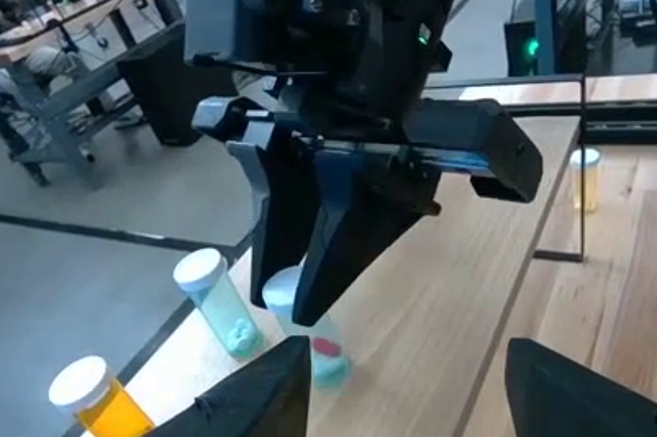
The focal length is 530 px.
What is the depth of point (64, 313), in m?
2.148
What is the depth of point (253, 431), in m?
0.066
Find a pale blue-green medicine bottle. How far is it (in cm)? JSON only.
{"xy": [200, 272], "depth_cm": 27.4}
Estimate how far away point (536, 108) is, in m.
0.710
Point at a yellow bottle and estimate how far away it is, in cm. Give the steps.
Location: (89, 395)
Endpoints: (79, 421), (122, 388)
Span in pixels = sqrt((122 - 79)**2 + (421 - 388)**2) = 54 px
Actual span ~ 2.2 cm
Distance = focal length * actual span / span in pixels = 530 * 2.2 / 54 = 21.6 cm
